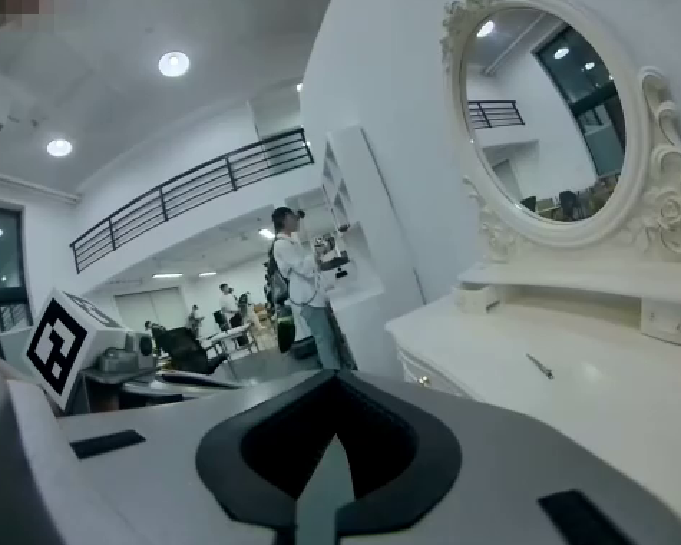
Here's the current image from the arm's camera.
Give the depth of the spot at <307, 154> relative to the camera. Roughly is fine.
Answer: 352 cm
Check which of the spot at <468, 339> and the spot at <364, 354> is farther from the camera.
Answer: the spot at <364, 354>
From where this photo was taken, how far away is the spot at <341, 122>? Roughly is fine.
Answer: 165 cm
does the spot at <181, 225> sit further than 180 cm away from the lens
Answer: yes
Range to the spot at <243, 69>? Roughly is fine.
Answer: 270 cm
